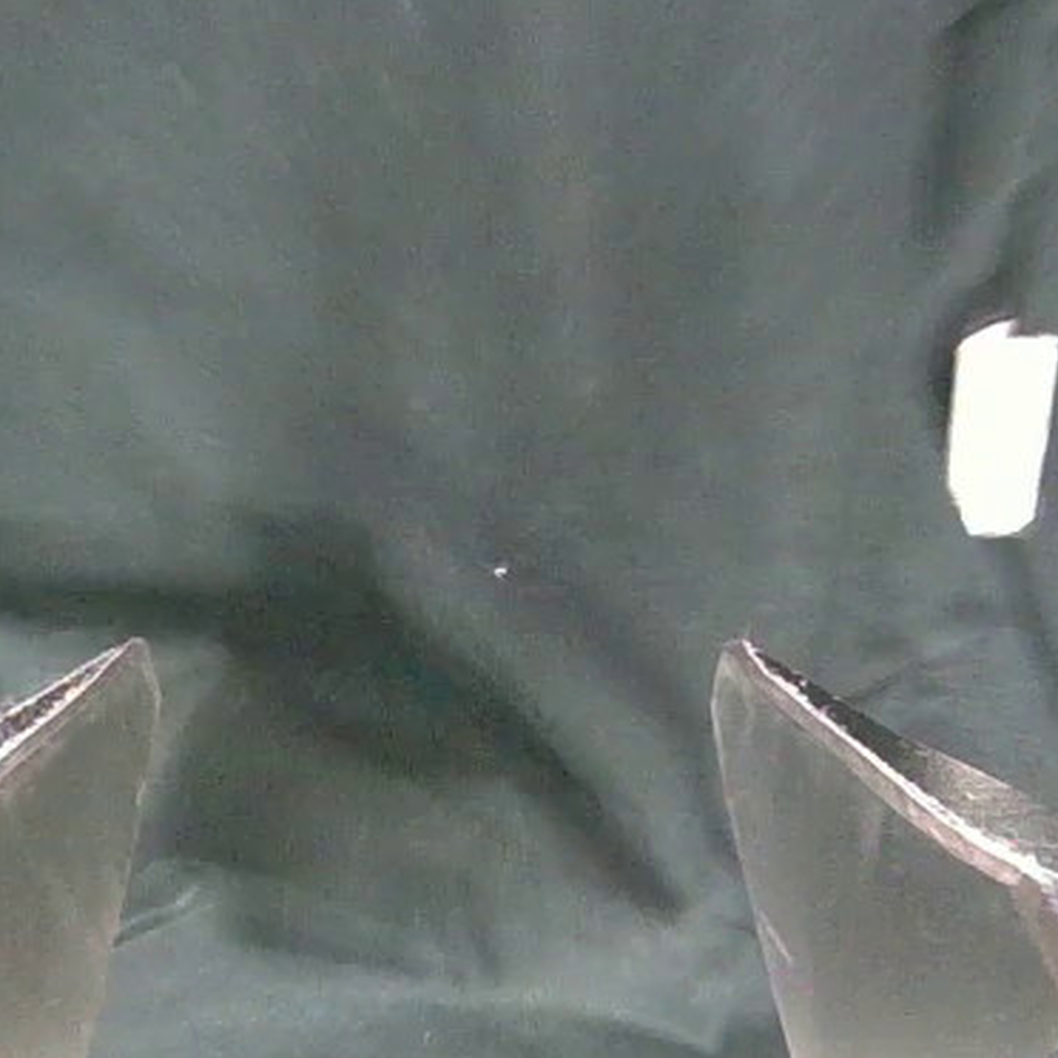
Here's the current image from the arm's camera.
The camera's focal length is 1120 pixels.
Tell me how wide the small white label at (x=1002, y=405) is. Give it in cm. About 1.7 cm.
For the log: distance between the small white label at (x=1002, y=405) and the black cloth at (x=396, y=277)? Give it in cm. About 9.9 cm.
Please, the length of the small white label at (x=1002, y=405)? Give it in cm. About 3.5 cm.
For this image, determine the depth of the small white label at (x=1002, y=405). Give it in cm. About 17.7 cm.
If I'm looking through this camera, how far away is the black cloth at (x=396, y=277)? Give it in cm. About 17.2 cm.
